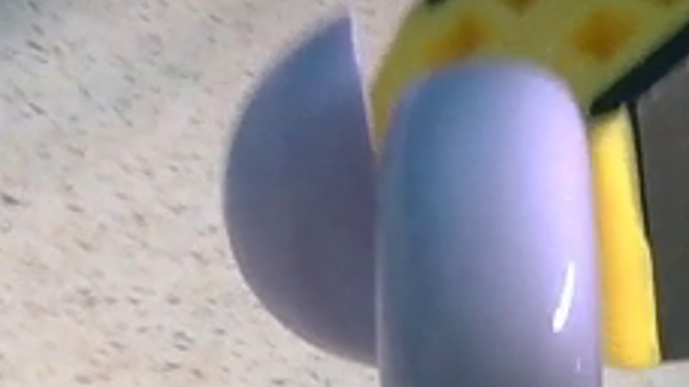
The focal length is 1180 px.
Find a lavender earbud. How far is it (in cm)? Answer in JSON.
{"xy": [491, 282], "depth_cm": 10.2}
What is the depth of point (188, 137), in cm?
40.3
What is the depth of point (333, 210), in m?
0.125
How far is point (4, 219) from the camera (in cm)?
34.2
